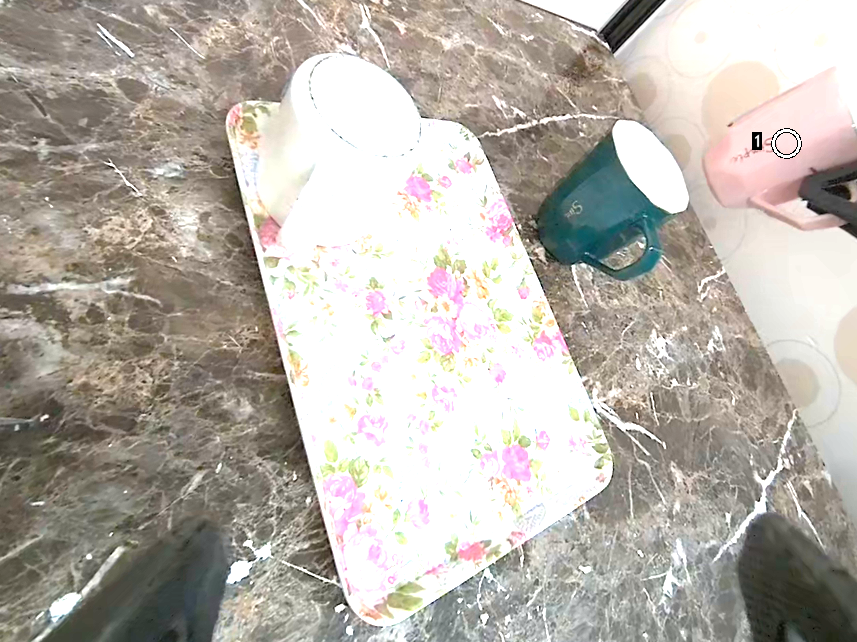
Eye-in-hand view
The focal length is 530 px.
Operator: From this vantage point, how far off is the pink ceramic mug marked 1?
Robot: The pink ceramic mug marked 1 sits about 38.5 centimeters away.
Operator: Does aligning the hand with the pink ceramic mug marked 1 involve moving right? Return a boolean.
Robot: true
